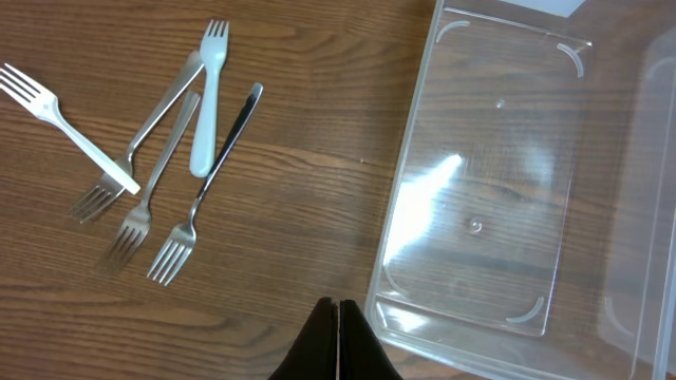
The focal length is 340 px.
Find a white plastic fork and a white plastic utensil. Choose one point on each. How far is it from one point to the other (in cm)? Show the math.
White plastic fork: at (26, 91), depth: about 32.5 cm
White plastic utensil: at (214, 40), depth: about 32.9 cm
Gap across the image: about 18.5 cm
Depth gap = 32.9 - 32.5 = 0.4 cm
Distance = sqrt(gap across the image^2 + depth gap^2) = sqrt(18.5^2 + 0.4^2) = 18.5 cm
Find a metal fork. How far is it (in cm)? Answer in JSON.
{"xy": [180, 244], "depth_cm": 31.0}
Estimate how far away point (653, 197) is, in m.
0.242
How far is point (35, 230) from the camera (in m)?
0.311
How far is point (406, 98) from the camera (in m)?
0.330
